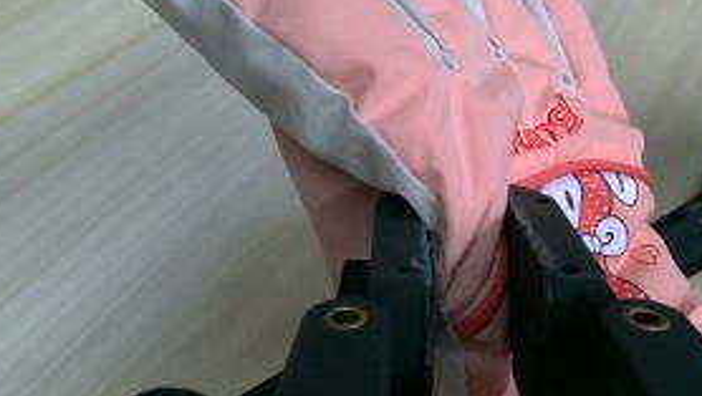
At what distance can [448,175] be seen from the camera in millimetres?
87

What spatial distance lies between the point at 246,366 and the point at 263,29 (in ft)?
0.481

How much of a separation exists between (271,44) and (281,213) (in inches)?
5.71

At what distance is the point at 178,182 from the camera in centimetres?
22.4

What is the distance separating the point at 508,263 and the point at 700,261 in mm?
164

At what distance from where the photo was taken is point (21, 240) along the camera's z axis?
205 mm

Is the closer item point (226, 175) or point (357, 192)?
point (357, 192)

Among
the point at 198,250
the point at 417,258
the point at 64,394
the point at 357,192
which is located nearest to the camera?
the point at 417,258

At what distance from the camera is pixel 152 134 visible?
0.230 m

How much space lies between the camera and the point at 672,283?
0.114 meters

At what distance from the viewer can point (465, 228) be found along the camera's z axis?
88 mm

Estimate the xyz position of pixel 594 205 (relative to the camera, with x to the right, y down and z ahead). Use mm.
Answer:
(49, 2, 106)

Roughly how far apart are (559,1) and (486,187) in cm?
7.7

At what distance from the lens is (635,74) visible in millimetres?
309

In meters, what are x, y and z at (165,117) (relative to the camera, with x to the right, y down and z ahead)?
(-0.075, -0.033, 0.234)

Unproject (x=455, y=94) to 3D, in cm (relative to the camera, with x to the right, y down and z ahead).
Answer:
(1.8, -1.8, 9.4)

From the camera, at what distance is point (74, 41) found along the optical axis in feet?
0.783

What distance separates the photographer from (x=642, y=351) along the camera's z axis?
0.059 metres

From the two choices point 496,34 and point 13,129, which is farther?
point 13,129

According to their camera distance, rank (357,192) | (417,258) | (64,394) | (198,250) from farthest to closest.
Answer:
1. (198,250)
2. (64,394)
3. (357,192)
4. (417,258)

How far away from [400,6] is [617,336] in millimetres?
67

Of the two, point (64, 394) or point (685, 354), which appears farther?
point (64, 394)

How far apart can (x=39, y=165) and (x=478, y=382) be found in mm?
190
